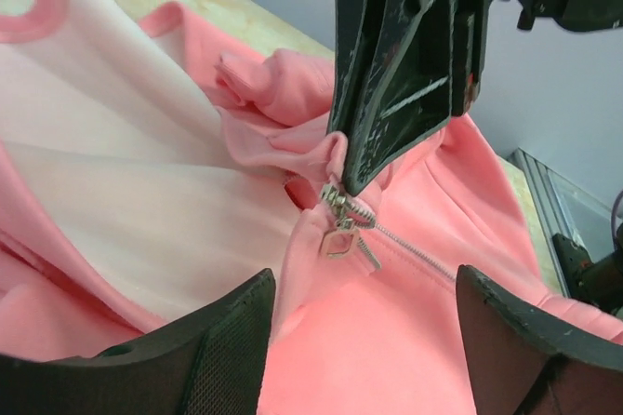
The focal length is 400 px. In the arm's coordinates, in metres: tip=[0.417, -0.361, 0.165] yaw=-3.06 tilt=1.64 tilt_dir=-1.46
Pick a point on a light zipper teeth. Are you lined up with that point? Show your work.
Light zipper teeth: pixel (414, 251)
Going straight down, the gripper lands at: (259, 400)
Error right in the image ≈ 0.101 m
Error up in the image ≈ 0.132 m
Image right, in the arm's axes = (cos(yaw), sin(yaw)) = (cos(-3.06), sin(-3.06)) = (-0.997, -0.082)
Image up, in the arm's axes = (-sin(yaw), cos(yaw)) = (0.082, -0.997)
Move = error right × image right + error up × image up = 0.101 × (-0.997, -0.082) + 0.132 × (0.082, -0.997) = (-0.090, -0.140) m
New position = tip + move = (0.417, -0.361) + (-0.090, -0.140) = (0.327, -0.501) m
Distance to move = √((-0.090)² + (-0.140)²) = 0.166 m
Lined up (within 0.02 m)? 0.166 ≥ 0.02, so no
